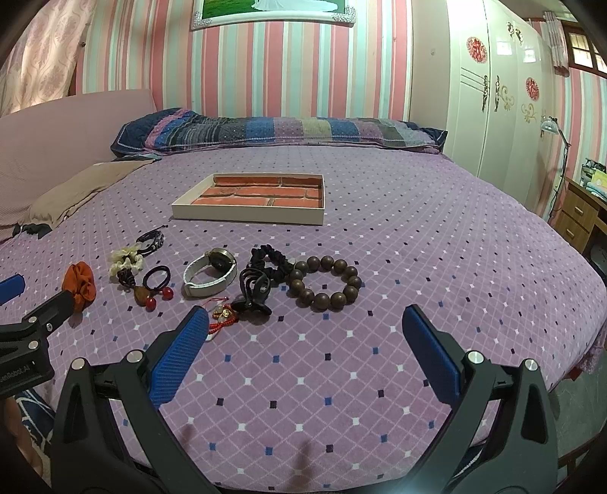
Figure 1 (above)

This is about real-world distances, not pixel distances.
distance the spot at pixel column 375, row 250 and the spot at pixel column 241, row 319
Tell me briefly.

Approximately 242 millimetres.

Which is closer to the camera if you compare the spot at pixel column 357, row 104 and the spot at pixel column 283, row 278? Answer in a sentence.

That would be the spot at pixel column 283, row 278.

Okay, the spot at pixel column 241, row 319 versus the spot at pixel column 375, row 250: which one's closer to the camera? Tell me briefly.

Going with the spot at pixel column 241, row 319.

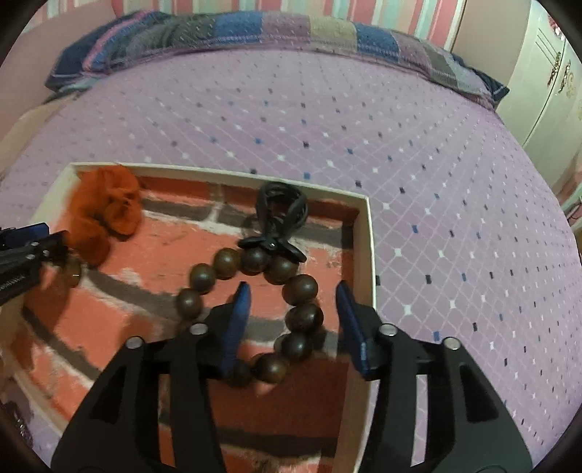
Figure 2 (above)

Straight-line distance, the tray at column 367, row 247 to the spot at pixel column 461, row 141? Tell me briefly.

397 millimetres

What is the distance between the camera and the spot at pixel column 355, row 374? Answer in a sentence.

The spot at pixel column 355, row 374 sits about 110 millimetres away.

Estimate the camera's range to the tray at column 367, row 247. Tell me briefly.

Somewhere near 142 millimetres.

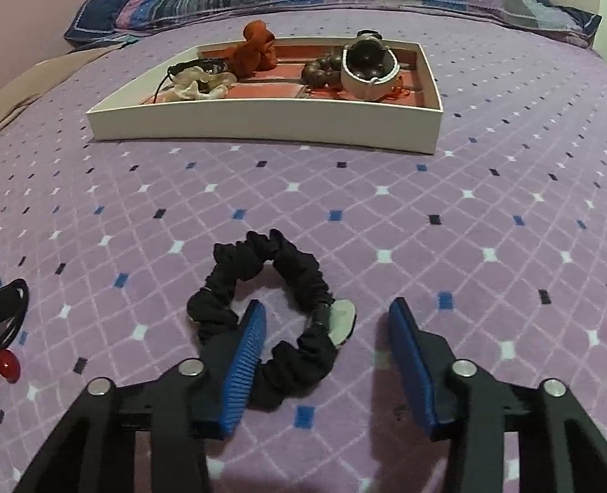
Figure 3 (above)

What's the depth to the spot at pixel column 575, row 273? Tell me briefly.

Approximately 125 millimetres.

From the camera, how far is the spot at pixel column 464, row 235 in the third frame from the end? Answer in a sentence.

I'd estimate 433 millimetres.

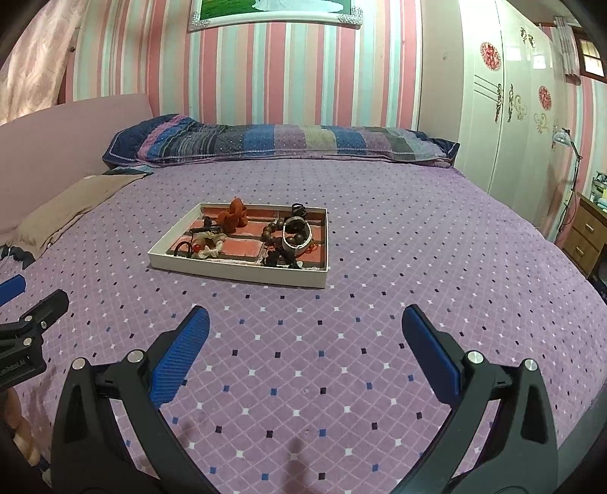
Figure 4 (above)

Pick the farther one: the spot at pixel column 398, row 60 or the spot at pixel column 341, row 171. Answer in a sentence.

My answer is the spot at pixel column 398, row 60.

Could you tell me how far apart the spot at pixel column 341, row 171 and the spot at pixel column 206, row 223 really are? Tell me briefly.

roughly 668 millimetres

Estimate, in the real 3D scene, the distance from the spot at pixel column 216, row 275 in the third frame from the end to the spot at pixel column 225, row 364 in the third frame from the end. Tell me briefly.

Looks like 84 millimetres.

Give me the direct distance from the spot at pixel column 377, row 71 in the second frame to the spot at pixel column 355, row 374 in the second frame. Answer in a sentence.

My estimate is 732 millimetres.

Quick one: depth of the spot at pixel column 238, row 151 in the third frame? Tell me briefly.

224 millimetres, roughly.

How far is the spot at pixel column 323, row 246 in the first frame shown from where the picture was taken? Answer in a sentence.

It's about 390 millimetres away.

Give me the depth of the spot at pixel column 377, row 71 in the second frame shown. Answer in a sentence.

Its depth is about 513 millimetres.

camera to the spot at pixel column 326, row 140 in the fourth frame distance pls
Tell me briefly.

Somewhere near 1163 millimetres.

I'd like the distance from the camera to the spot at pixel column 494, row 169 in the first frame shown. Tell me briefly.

1352 millimetres or so.

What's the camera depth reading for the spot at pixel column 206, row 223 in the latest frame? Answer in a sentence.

It's about 513 millimetres away.

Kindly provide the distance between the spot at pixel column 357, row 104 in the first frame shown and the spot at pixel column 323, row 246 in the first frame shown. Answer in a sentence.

They're about 1797 millimetres apart.

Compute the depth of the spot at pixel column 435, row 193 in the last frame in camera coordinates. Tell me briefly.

Somewhere near 792 millimetres.

